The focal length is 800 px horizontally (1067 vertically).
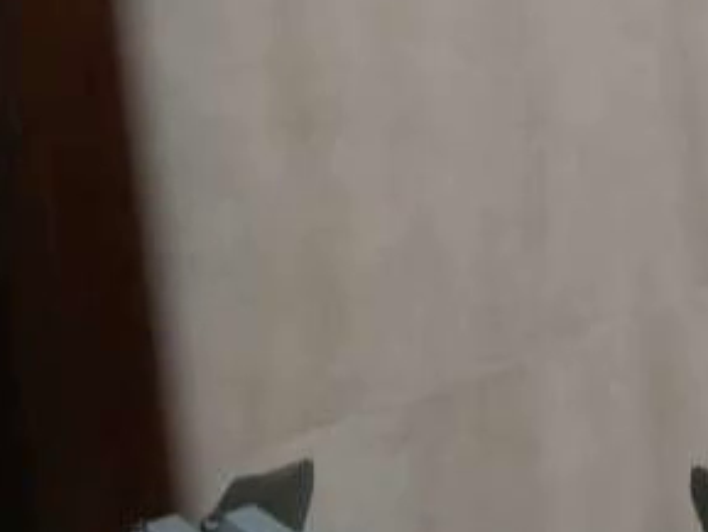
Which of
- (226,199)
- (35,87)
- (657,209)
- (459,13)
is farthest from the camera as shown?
(657,209)

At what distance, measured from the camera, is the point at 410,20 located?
492 millimetres

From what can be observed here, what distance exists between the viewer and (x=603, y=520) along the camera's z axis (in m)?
0.586

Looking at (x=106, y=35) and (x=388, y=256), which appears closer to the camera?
(x=106, y=35)

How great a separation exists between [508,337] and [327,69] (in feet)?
0.604

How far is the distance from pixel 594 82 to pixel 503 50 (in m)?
0.081

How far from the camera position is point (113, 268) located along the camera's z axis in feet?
1.354

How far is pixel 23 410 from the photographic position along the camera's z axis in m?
0.418

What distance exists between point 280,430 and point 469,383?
5.08 inches

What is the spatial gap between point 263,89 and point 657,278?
1.067ft

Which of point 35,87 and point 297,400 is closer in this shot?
point 35,87

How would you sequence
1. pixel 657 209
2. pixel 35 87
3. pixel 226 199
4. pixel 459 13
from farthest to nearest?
pixel 657 209 → pixel 459 13 → pixel 226 199 → pixel 35 87

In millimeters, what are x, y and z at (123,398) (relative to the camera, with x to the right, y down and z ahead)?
(-112, 48, 419)

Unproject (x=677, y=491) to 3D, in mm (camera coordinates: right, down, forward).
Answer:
(259, 136, 620)

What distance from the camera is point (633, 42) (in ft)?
1.872

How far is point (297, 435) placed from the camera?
0.482 metres

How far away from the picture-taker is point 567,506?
0.571 meters

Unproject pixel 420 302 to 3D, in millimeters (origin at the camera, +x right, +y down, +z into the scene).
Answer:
(43, 17, 509)

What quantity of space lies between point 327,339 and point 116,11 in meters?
0.179

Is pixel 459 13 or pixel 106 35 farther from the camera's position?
pixel 459 13

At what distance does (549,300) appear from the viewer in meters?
0.552

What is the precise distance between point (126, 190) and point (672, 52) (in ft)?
1.334

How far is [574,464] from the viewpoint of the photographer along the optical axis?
0.571 metres
